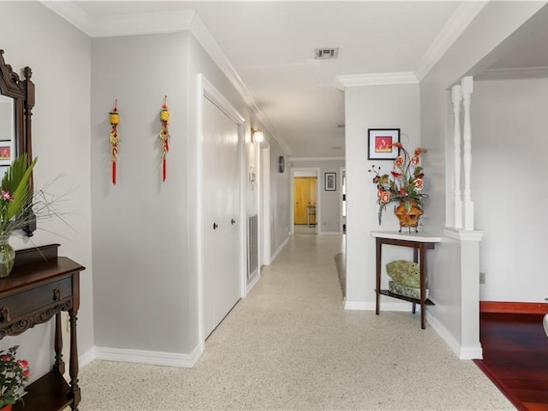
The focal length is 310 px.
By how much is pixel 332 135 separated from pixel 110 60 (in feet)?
14.8

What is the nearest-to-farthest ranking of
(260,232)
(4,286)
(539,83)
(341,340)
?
(4,286) < (341,340) < (539,83) < (260,232)

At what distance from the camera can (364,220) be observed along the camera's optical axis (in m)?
3.09

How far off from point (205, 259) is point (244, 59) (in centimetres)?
170

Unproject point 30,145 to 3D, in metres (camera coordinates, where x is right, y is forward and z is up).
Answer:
(-1.29, 1.70, 0.32)

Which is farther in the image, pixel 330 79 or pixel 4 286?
pixel 330 79

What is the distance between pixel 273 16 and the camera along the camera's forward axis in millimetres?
2040

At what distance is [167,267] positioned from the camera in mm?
2102

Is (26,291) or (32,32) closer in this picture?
(26,291)

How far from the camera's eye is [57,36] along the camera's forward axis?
1.90 meters

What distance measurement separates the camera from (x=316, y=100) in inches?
149

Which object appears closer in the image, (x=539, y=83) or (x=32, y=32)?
(x=32, y=32)

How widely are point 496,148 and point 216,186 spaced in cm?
266

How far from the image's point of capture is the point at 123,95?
2.12 metres

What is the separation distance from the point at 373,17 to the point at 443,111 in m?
0.94

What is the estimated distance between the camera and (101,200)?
7.09 ft

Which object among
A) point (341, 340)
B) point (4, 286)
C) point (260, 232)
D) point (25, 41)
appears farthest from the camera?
point (260, 232)

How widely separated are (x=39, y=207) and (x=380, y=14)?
239 cm

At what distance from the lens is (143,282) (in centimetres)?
213

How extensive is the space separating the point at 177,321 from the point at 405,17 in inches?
99.3

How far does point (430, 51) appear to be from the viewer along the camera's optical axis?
2.45 m

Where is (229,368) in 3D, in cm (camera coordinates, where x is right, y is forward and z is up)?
(-29, 204, -106)

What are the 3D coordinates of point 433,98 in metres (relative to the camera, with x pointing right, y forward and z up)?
(1.37, 2.63, 0.92)
